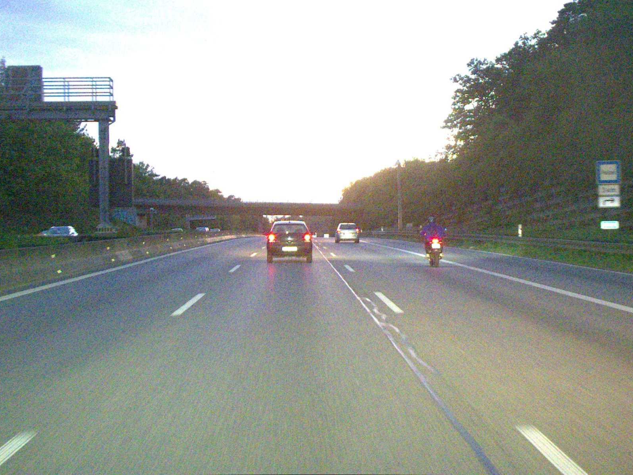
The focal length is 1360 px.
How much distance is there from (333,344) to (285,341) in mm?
619

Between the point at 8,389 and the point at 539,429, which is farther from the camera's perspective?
the point at 8,389

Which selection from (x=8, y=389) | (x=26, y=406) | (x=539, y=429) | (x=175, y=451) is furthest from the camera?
(x=8, y=389)

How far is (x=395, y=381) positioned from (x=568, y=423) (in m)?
2.73

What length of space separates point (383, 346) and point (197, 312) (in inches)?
231

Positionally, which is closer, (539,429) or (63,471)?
(63,471)

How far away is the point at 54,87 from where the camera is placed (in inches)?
2217

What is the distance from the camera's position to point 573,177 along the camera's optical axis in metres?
70.6

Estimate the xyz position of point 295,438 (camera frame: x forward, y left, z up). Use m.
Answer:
(9.17, 0.14, -1.35)

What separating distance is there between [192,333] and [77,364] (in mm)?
3661

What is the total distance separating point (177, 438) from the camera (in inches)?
363

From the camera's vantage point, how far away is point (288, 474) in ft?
26.0

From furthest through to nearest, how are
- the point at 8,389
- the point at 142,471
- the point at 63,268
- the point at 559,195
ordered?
1. the point at 559,195
2. the point at 63,268
3. the point at 8,389
4. the point at 142,471

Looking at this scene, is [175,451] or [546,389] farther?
[546,389]

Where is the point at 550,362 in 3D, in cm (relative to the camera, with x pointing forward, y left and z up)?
(1400, -241, -128)

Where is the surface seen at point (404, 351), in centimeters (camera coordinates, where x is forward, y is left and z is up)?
(1508, -97, -126)

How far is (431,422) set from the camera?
32.6 ft

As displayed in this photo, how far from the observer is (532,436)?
9.35m

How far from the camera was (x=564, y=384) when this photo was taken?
1221 centimetres

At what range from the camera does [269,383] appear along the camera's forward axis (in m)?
12.2

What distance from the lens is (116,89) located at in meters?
55.4

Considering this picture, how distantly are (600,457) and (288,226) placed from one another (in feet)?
123

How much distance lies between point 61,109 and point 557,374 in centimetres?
4494
